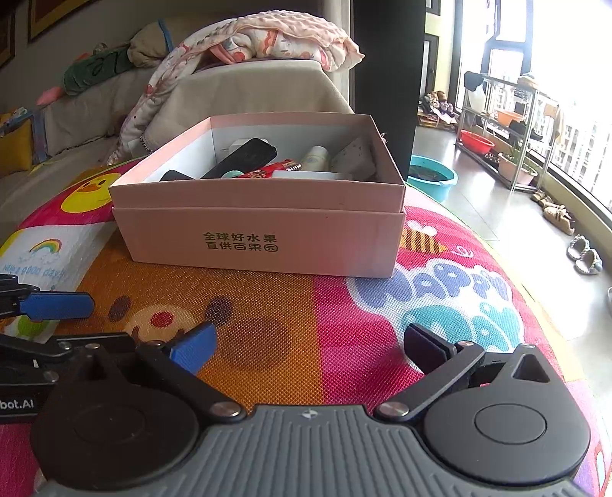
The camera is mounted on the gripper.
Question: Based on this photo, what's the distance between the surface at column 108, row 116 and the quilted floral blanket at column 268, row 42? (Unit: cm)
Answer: 95.7 cm

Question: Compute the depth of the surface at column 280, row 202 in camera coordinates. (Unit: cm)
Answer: 15.9 cm

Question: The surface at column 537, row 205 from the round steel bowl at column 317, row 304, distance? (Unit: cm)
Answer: I can't find the round steel bowl in this picture.

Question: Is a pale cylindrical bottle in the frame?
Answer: yep

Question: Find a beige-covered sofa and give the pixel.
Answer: column 245, row 91

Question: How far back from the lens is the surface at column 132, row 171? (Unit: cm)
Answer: 18.2 cm

